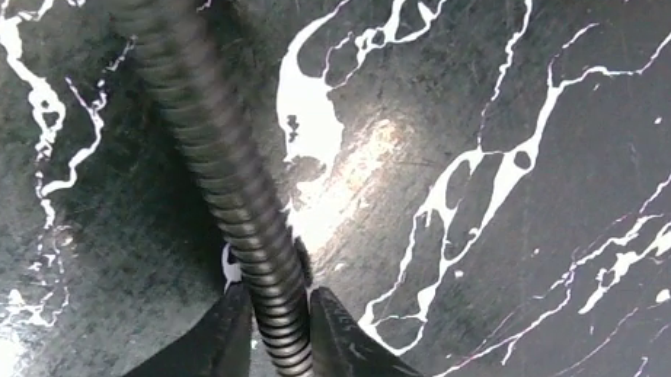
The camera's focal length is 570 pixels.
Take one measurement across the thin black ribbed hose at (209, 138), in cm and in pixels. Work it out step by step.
Physical size ≈ 1.5 cm
Edges: (180, 151), (246, 123)
Size in pixels = sqrt((246 - 180)^2 + (151 - 123)^2) = 72 px
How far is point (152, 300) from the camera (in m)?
0.143
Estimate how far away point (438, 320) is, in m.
0.176
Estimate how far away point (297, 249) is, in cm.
14.8
